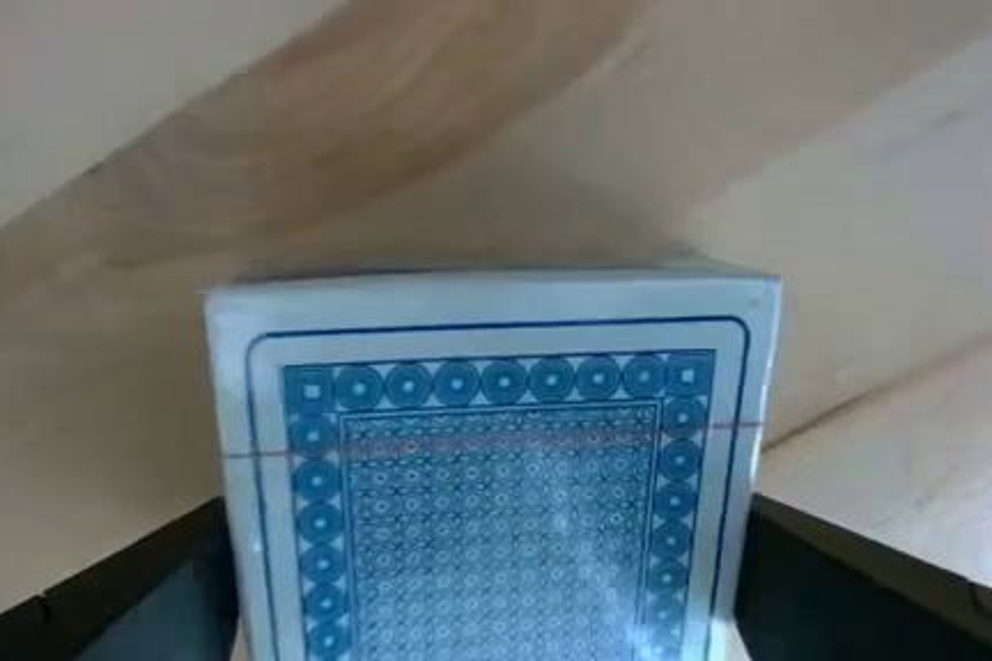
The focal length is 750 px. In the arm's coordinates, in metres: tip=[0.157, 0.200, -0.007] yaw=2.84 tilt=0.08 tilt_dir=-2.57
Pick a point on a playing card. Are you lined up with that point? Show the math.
Playing card: at (490, 423)
Spot straight below the gripper: (501, 535)
Gap right in the picture: about -0.005 m
Gap up in the picture: about 0.022 m
Picture right, in the arm's axes = (cos(yaw), sin(yaw)) = (cos(2.84), sin(2.84)) = (-0.955, 0.297)
Picture up, in the arm's axes = (-sin(yaw), cos(yaw)) = (-0.297, -0.955)
Move = gap right * picture right + gap up * picture up = -0.005 * (-0.955, 0.297) + 0.022 * (-0.297, -0.955) = (-0.002, -0.022) m
Goal = tip + move = (0.157, 0.200) + (-0.002, -0.022) = (0.155, 0.178) m
Distance to move = sqrt((-0.002)^2 + (-0.022)^2) = 0.022 m
Lined up (within 0.02 m)? 0.022 >= 0.02, so no
